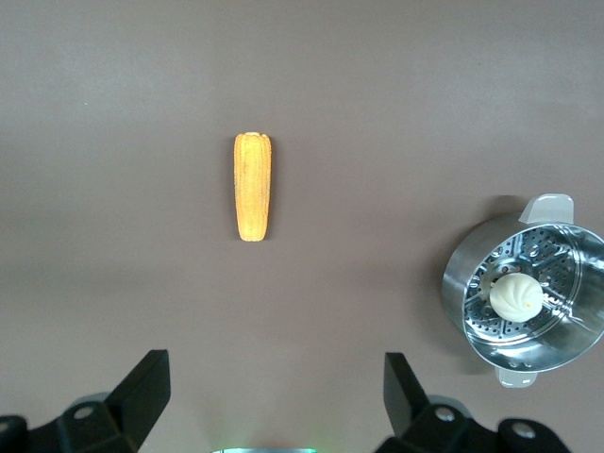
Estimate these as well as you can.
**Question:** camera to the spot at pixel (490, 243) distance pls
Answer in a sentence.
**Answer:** That's 20.2in.

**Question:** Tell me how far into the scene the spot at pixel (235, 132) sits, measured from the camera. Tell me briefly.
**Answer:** 20.7in, roughly.

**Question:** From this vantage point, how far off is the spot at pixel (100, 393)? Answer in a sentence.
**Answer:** It's roughly 24.4in from the lens.

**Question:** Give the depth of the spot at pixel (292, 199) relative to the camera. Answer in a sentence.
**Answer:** It's roughly 21.9in from the lens.

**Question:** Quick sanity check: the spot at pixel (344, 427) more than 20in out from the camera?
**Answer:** Yes

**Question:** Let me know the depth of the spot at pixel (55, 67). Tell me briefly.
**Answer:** Depth: 19.5in.

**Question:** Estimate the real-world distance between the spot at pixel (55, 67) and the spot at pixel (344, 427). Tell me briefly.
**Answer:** Best guess: 29.1in.

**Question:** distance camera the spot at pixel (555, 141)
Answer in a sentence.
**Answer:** It's roughly 21.6in from the lens.

